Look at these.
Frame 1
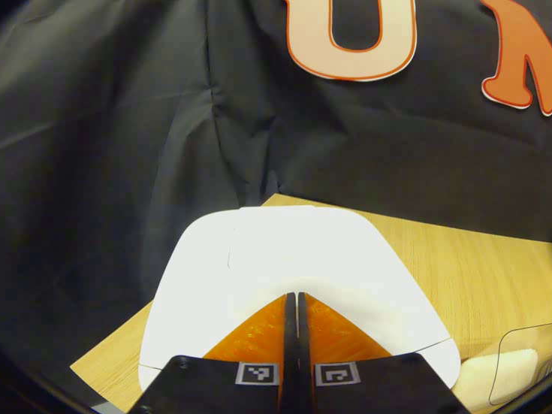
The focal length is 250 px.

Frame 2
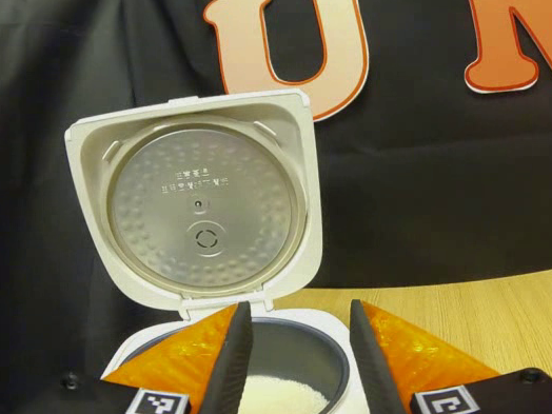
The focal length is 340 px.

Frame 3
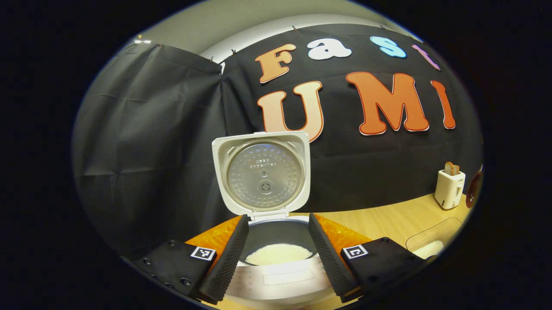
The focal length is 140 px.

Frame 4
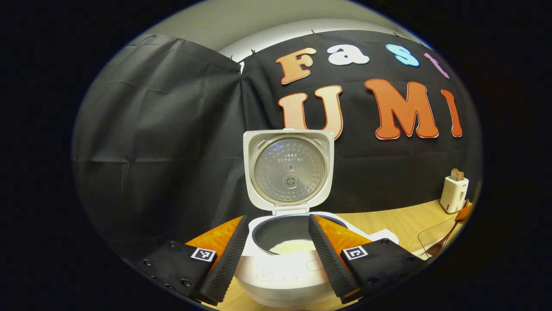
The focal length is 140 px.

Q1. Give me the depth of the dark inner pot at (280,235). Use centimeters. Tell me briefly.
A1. Somewhere near 34.1 cm.

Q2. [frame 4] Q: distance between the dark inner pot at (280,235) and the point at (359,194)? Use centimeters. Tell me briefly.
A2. ~43.5 cm

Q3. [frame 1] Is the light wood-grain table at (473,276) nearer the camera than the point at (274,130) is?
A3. yes

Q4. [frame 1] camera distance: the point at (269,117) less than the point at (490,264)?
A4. no

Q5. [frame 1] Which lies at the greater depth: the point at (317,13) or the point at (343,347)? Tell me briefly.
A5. Looks like the point at (317,13).

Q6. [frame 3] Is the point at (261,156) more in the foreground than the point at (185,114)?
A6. yes

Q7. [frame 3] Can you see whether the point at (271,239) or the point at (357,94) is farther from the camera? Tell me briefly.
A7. the point at (357,94)

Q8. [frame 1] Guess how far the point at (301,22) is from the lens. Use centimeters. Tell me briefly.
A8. That's 40.0 cm.

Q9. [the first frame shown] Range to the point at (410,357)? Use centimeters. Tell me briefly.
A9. Somewhere near 6.8 cm.

